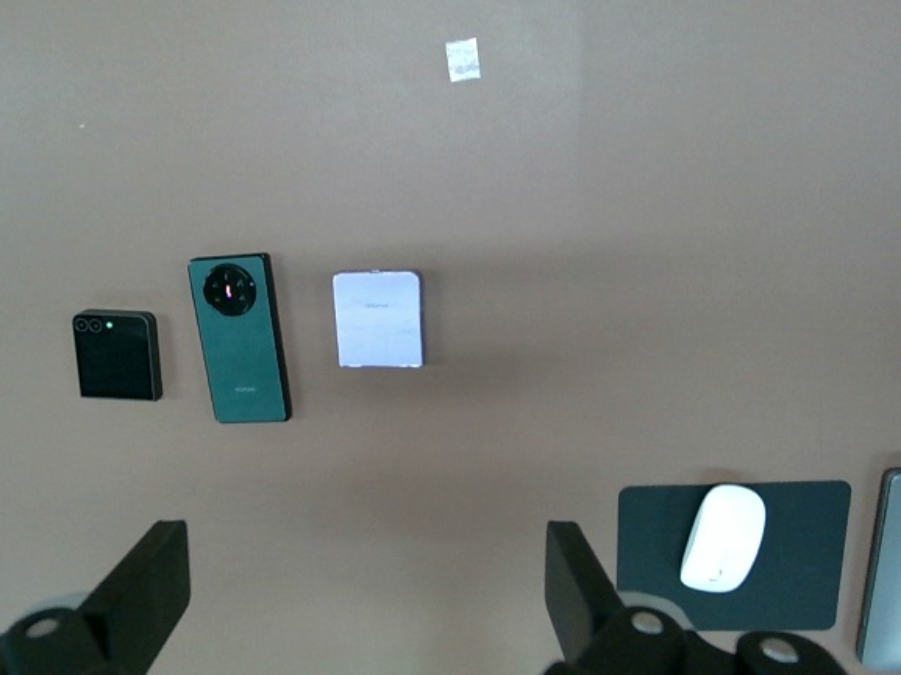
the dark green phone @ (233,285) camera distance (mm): 525
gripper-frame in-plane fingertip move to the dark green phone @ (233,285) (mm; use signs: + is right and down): [-140, -49]
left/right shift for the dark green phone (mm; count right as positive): -140
